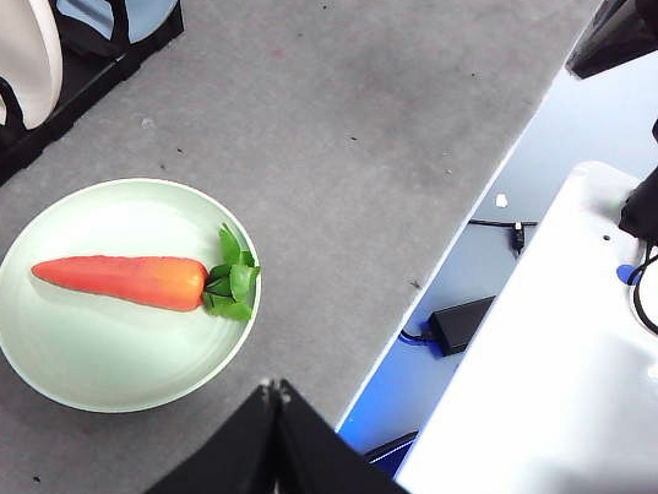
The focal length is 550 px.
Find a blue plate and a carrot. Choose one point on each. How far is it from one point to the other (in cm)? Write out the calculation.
Blue plate: at (150, 10), depth: about 53.5 cm
Carrot: at (163, 282), depth: about 41.8 cm
Gap in the image plane: about 26.3 cm
Depth gap = 53.5 - 41.8 = 11.7 cm
Total distance = sqrt(gap in the image plane^2 + depth gap^2) = sqrt(26.3^2 + 11.7^2) = 28.8 cm
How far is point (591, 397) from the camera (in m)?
0.419
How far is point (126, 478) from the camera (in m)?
0.388
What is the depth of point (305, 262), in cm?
47.1
